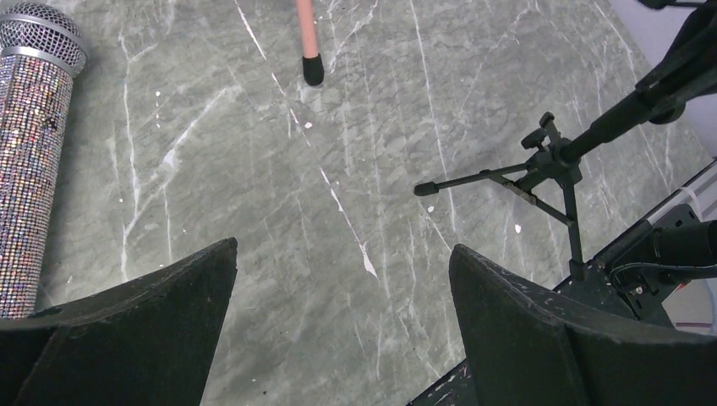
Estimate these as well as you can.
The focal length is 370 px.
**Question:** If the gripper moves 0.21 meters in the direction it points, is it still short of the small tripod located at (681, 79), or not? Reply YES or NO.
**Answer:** NO

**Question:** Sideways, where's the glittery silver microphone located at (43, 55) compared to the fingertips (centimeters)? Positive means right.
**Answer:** -20.5

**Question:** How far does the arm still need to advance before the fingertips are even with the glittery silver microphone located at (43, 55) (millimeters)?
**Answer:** 147

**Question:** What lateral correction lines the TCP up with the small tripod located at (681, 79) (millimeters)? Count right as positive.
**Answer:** 178

